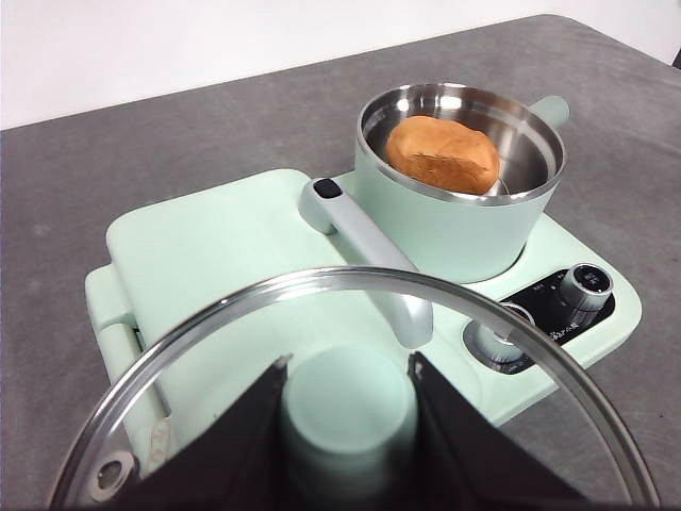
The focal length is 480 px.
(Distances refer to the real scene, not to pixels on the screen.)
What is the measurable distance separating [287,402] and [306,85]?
0.65 meters

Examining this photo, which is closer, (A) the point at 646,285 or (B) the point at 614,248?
(A) the point at 646,285

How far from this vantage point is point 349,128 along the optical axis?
2.035ft

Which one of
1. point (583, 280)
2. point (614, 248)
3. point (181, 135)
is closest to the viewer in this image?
point (583, 280)

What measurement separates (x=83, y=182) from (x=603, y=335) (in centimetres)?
51.6

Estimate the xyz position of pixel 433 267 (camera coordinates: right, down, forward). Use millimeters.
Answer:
(65, 9, 368)

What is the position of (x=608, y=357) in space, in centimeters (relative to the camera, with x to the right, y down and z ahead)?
(21.7, 8.4, 40.6)

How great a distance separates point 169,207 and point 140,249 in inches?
1.87

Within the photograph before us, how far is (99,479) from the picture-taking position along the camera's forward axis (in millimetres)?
139

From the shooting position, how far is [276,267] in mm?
337

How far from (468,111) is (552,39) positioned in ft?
1.83

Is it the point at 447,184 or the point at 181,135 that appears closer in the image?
the point at 447,184

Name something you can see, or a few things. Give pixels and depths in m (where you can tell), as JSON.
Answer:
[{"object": "small mint-green steamer", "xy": [458, 207], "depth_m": 0.322}, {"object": "orange-brown potato", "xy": [442, 155], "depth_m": 0.366}, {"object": "glass lid", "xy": [214, 350]}]

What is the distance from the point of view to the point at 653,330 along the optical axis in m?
0.43

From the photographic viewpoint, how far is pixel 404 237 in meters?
0.36

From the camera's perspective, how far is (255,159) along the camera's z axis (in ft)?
1.84

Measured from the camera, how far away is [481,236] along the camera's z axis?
342 millimetres

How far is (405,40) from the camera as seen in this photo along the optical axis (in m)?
0.80
